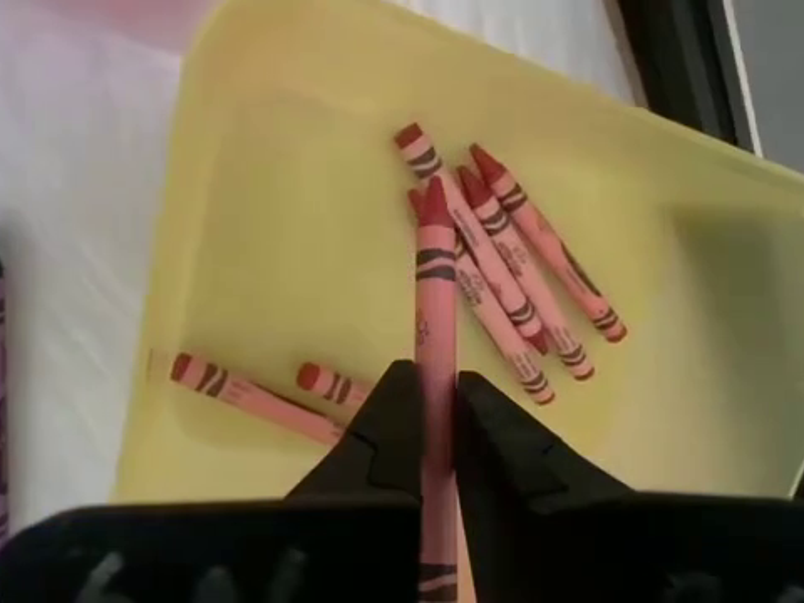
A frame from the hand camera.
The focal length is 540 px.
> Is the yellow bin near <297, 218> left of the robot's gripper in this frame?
yes
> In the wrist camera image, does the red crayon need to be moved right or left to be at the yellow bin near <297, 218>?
left
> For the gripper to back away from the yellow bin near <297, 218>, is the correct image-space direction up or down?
down
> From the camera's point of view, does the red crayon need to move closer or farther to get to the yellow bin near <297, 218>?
farther
